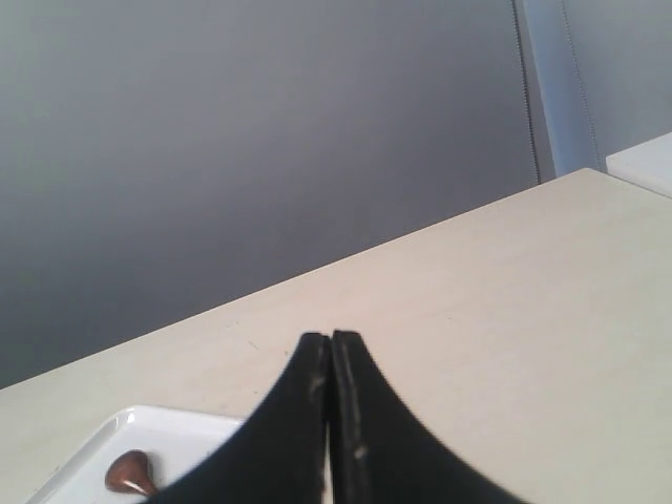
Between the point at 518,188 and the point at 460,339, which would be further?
the point at 518,188

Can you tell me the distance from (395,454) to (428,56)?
865mm

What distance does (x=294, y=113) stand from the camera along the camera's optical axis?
854mm

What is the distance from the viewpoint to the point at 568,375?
1.270ft

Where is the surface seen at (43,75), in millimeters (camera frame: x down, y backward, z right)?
(-229, -771, -429)

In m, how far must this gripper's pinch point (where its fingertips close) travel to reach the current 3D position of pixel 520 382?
0.322

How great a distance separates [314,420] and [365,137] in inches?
32.79

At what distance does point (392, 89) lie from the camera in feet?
2.852

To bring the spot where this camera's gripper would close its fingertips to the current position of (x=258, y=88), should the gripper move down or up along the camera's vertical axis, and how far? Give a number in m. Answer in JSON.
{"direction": "up", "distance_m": 0.259}

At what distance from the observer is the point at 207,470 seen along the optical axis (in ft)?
0.213

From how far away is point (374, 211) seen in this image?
941mm

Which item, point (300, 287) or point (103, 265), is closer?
point (300, 287)

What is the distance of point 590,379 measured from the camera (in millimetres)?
377

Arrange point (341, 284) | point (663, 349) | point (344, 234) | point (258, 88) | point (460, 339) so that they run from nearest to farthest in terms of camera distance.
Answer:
point (663, 349), point (460, 339), point (341, 284), point (258, 88), point (344, 234)

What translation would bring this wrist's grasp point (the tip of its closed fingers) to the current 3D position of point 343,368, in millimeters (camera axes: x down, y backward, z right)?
(-6, 24, 2)

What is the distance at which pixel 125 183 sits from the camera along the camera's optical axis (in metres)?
0.842

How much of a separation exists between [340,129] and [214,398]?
0.510m

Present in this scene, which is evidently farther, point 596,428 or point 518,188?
point 518,188

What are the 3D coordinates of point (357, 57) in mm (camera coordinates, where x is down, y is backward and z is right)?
(-281, -841, 37)

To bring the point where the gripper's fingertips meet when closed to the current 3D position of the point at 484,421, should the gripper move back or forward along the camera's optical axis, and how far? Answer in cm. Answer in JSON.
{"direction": "forward", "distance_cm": 25.5}

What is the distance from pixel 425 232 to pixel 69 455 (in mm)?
476

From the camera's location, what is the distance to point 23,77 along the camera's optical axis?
767 mm

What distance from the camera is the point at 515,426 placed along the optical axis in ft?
1.189

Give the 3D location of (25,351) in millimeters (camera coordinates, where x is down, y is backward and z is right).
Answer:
(208, -900, -532)

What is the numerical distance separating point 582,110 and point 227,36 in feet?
2.004

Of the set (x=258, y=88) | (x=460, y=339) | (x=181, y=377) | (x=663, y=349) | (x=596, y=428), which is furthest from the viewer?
(x=258, y=88)

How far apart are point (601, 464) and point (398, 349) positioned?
199mm
